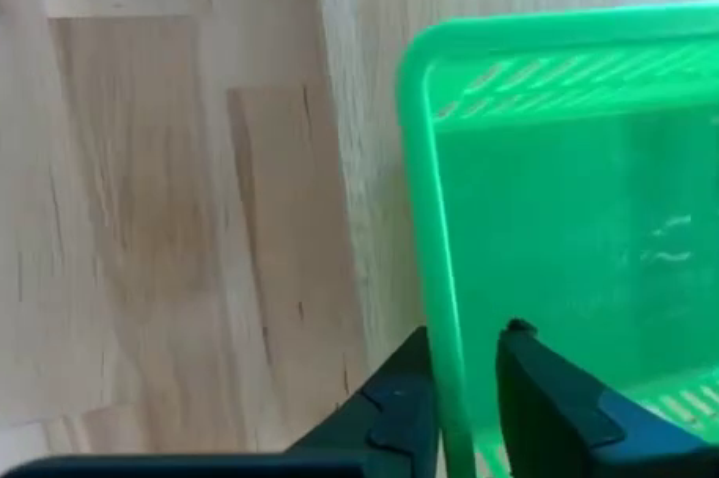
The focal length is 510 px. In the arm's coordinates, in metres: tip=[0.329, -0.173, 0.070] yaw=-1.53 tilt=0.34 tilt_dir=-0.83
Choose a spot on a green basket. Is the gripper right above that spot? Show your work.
Green basket: at (663, 148)
Spot straight below the gripper: (396, 280)
Error right in the image ≈ 0.100 m
Error up in the image ≈ 0.049 m
Image right, in the arm's axes = (cos(yaw), sin(yaw)) = (cos(-1.53), sin(-1.53)) = (0.041, -0.999)
Image up, in the arm's axes = (-sin(yaw), cos(yaw)) = (0.999, 0.041)
Move = error right × image right + error up × image up = 0.100 × (0.041, -0.999) + 0.049 × (0.999, 0.041) = (0.053, -0.098) m
Goal = tip + move = (0.329, -0.173) + (0.053, -0.098) = (0.382, -0.271) m
Distance to move = √(0.053² + (-0.098)²) = 0.111 m
Lined up (within 0.02 m)? 0.111 ≥ 0.02, so no
